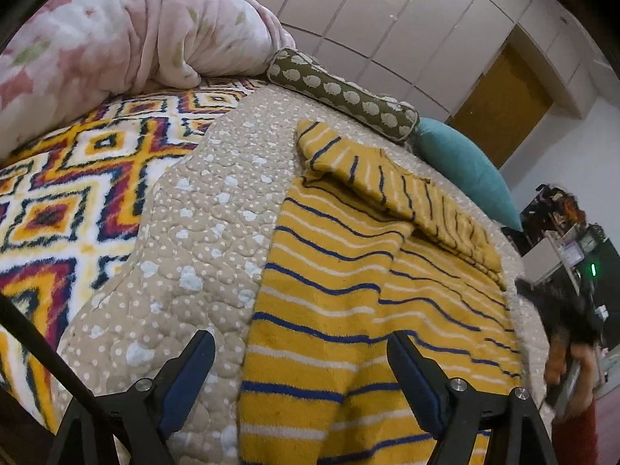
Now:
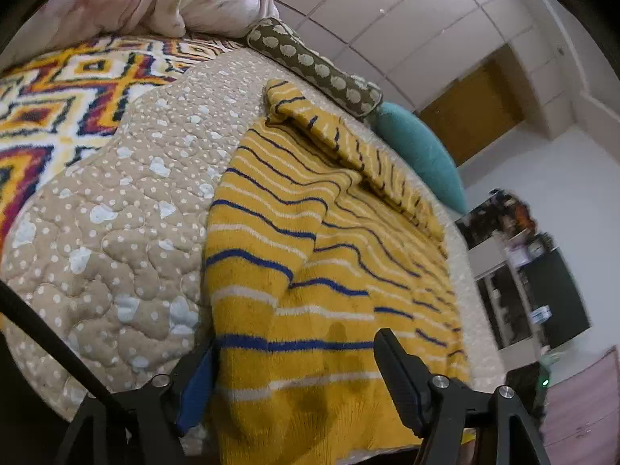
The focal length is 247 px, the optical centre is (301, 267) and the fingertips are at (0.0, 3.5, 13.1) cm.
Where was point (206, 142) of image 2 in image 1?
[239, 227]
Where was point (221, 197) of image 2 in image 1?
[263, 308]
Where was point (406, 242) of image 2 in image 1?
[464, 290]
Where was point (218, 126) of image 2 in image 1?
[250, 201]
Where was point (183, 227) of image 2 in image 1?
[226, 352]
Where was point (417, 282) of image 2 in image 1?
[476, 336]
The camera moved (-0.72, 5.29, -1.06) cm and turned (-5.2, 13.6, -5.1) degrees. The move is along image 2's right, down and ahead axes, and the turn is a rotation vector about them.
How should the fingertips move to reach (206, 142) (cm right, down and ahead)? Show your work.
Match in image 1: (239, 227)
Lens distortion: too large to triangulate
Depth by eye ≈ 18.0 cm
Right of the camera ≈ -8.1 cm
Down from the camera ≈ -10.6 cm
Offset = (right, down, depth) − fingertips = (-8.1, -10.6, 18.0) − (0.0, 3.5, 13.1) = (-8.1, -14.1, 4.9) cm
If I closed now, would that point be between the fingertips? no
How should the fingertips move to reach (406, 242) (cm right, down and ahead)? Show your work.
Match in image 1: (464, 290)
Lens distortion: too large to triangulate
Depth by eye ≈ 32.0 cm
Right of the camera ≈ 14.6 cm
Down from the camera ≈ -3.4 cm
Offset = (right, down, depth) − fingertips = (14.6, -3.4, 32.0) − (0.0, 3.5, 13.1) = (14.6, -6.9, 18.9) cm
If I closed now, would that point be between the fingertips? no
